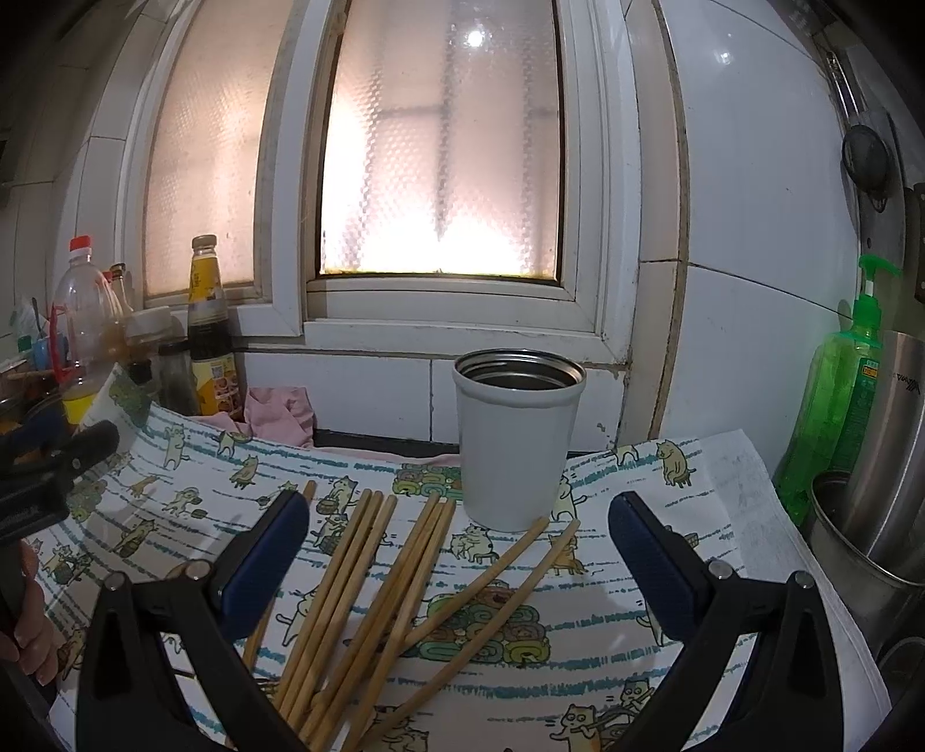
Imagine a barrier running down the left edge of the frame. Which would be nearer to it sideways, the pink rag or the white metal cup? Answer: The pink rag.
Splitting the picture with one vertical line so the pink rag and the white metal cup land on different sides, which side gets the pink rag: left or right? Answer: Left.
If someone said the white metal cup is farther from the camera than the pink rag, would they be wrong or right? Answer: Wrong.
